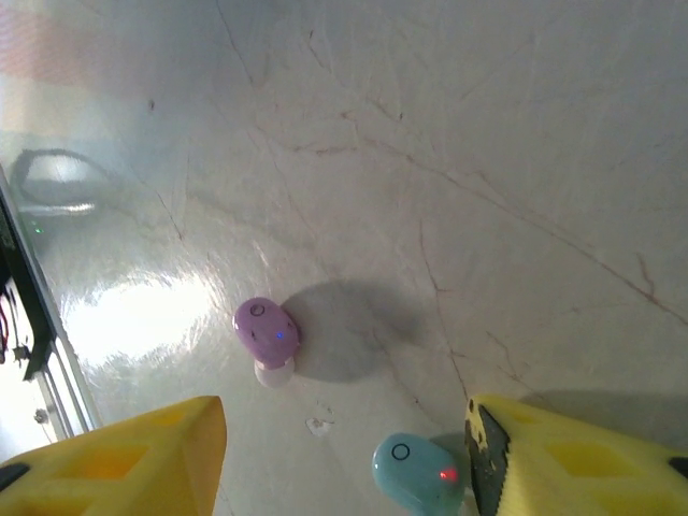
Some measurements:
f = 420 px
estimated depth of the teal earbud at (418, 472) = 9.1cm.
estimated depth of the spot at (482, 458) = 8.4cm.
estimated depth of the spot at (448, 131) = 9.0cm.
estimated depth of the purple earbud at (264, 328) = 11.9cm.
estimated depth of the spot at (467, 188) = 8.9cm.
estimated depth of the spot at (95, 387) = 24.3cm.
